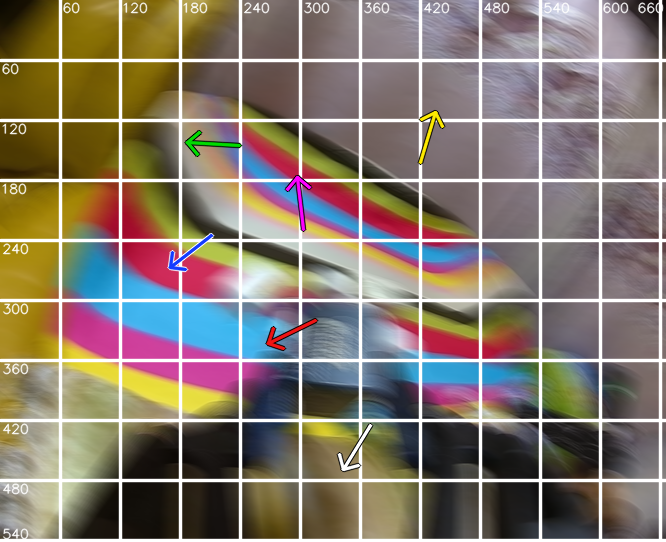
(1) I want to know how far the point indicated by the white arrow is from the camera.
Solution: 16 centimetres.
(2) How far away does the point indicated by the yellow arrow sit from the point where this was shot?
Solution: 56 centimetres.
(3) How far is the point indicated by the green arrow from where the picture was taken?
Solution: 31 centimetres.
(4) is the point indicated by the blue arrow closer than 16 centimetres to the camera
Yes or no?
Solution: No.
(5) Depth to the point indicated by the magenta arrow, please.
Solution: 60 centimetres.
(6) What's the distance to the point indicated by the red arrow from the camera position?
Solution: 28 centimetres.
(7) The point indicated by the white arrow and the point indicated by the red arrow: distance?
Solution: 16 centimetres.
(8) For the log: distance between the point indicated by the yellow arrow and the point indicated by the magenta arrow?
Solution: 39 centimetres.
